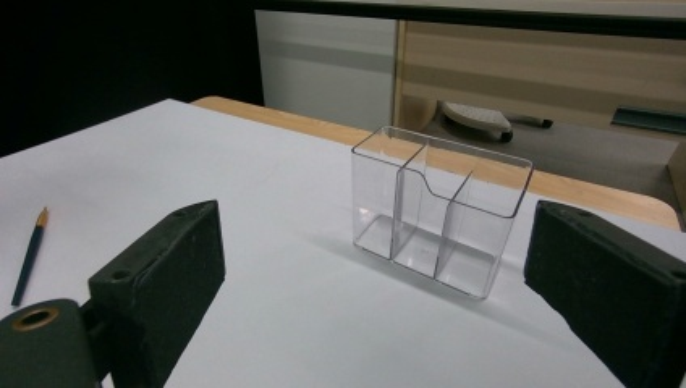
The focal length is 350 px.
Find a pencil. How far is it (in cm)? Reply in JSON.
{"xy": [36, 236], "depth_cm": 34.5}
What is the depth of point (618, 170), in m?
1.550
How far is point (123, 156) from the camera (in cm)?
49.0
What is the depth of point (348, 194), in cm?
40.1
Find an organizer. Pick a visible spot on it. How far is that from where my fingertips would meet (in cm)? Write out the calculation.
Where the fingertips would meet: at (369, 220), depth ≈ 11.2 cm
Organizer: at (408, 189), depth ≈ 26.4 cm
Ahead = object depth - fingertip depth = 26.4 - 11.2 = 15.2 cm
Right of the fingertips ≈ 4.1 cm
Down from the fingertips ≈ -1.2 cm
Straight-line distance = √(ahead² + right² + down²) = √(15.2² + 4.1² + (-1.2)²) = 15.8 cm
